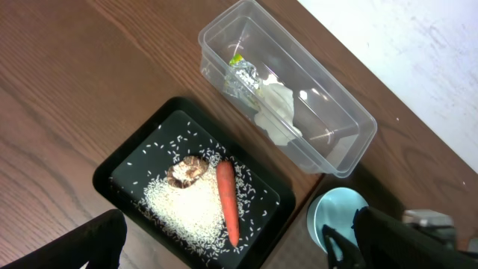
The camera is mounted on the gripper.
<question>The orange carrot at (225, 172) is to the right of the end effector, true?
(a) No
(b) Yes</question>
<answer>(a) No</answer>
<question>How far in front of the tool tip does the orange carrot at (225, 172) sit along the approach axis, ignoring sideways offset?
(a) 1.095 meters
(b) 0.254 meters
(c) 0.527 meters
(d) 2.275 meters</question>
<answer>(b) 0.254 meters</answer>
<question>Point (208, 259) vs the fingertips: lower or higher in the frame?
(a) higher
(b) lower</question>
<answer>(b) lower</answer>
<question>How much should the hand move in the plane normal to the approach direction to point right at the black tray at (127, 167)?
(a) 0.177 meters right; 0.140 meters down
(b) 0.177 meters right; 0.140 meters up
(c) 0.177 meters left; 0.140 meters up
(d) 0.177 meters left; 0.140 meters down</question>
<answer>(d) 0.177 meters left; 0.140 meters down</answer>
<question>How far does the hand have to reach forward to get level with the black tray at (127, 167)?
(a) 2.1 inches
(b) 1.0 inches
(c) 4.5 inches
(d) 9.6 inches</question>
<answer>(d) 9.6 inches</answer>
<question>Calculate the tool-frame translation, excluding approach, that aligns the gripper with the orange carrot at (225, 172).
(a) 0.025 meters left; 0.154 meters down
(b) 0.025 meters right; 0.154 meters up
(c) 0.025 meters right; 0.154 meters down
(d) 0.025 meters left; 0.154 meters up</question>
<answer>(a) 0.025 meters left; 0.154 meters down</answer>
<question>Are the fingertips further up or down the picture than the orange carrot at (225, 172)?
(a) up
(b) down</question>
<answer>(b) down</answer>
